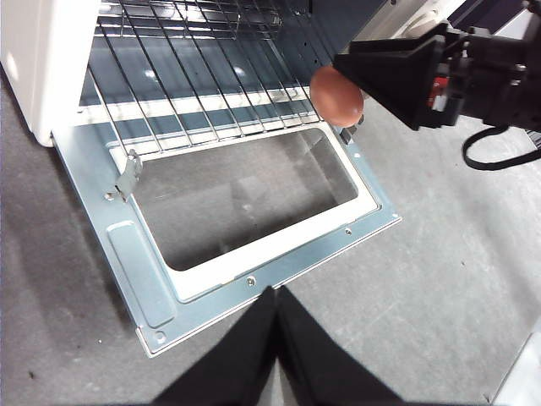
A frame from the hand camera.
> Along the viewing direction, how far away is the egg at x=336, y=95 (centimetres)? Reply in plain English.
31.7 centimeters from the camera.
> Could you estimate how far the spot at pixel x=230, y=344 is from the camera (centimetres)? Reply in plain English.
Roughly 8.5 centimeters.
> The door at x=254, y=253 is how far from the camera (centimetres)? Reply in plain English.
30.2 centimeters.
> Report the depth value at the spot at pixel x=130, y=228. Report lengths in centimetres. Reply in plain English.
25.6 centimeters.
> Judge whether the spot at pixel x=258, y=73 lies more than 76 centimeters away from the camera. (yes/no)
No.
> How far back from the lens is the spot at pixel x=264, y=384 (centimetres)? Reply in plain English.
Maybe 9.2 centimeters.
> If I'm looking through this camera, how far away is the spot at pixel x=403, y=334 (centimetres)? Reply in plain English.
Roughly 40.1 centimeters.
> Let me know the depth of the spot at pixel x=1, y=125. Report lengths in centimetres. Reply in plain English.
Around 28.3 centimeters.
